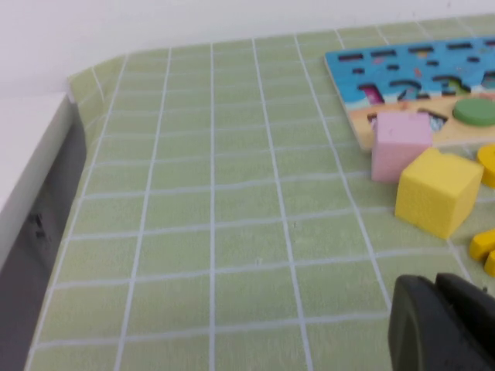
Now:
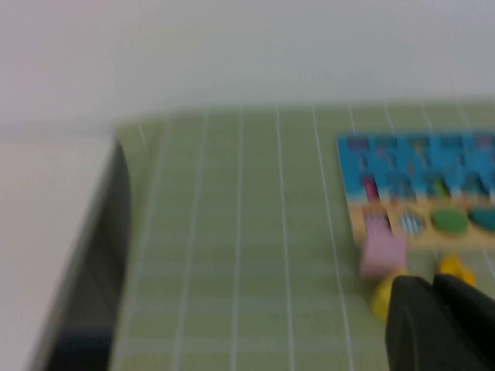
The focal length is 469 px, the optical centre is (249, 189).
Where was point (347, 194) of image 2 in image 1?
[345, 103]
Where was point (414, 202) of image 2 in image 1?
[428, 102]
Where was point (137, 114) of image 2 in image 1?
[89, 61]
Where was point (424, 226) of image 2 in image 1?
[445, 122]
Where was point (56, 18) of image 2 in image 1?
out of view
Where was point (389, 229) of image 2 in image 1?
hidden
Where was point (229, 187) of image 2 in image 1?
[199, 110]
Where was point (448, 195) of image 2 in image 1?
[466, 91]
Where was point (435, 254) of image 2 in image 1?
[465, 148]
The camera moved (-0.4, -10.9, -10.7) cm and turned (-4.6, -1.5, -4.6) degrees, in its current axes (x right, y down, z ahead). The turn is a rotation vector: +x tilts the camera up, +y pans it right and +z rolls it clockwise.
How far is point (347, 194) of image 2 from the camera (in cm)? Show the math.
In image 1: (345, 103)
Lens distortion: small
With the camera's turn undone = (345, 103) rotated by (4.6, 1.5, 4.6) degrees = (368, 72)
Shift in y = 72 − 194 = -122 px
Pixels from centre = 72 − 189 = -117 px
Depth = (focal length × move down − pixels from centre × move ahead) / shift = (469 × (-10.9) − (-117) × (-10.7)) / (-122) = (-5112.1 − 1251.9) / (-122) = -6364 / (-122) = 52.2 cm
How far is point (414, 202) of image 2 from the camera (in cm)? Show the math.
In image 1: (428, 102)
Lens distortion: small
With the camera's turn undone = (428, 102) rotated by (4.6, 1.5, 4.6) degrees = (454, 77)
Shift in y = 77 − 202 = -125 px
Pixels from centre = 77 − 189 = -112 px
Depth = (focal length × move down − pixels from centre × move ahead) / shift = (469 × (-10.9) − (-112) × (-10.7)) / (-125) = (-5112.1 − 1198.4) / (-125) = -6310.5 / (-125) = 50.5 cm
